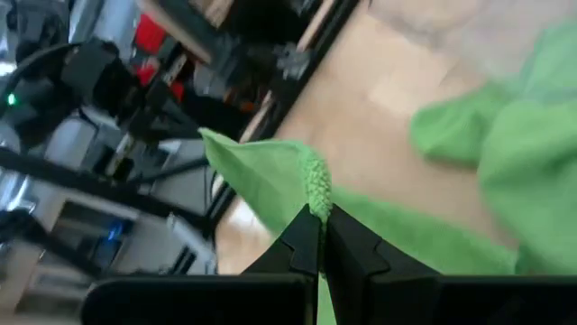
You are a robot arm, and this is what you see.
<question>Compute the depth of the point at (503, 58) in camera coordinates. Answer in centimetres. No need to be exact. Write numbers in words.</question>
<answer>Twenty-six centimetres</answer>
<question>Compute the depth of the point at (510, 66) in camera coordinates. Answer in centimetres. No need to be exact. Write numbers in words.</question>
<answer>Twenty-five centimetres</answer>
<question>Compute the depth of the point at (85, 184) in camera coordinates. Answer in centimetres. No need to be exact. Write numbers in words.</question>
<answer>Fifty-six centimetres</answer>
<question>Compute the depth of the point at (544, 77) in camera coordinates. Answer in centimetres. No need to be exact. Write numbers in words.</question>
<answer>Twenty-two centimetres</answer>
